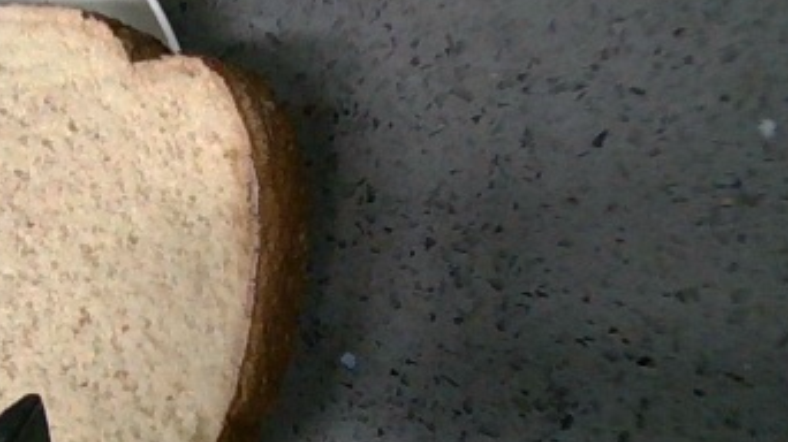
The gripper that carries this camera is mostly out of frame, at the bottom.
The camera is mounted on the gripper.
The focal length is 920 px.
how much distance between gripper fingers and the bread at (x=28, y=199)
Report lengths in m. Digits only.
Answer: 0.105
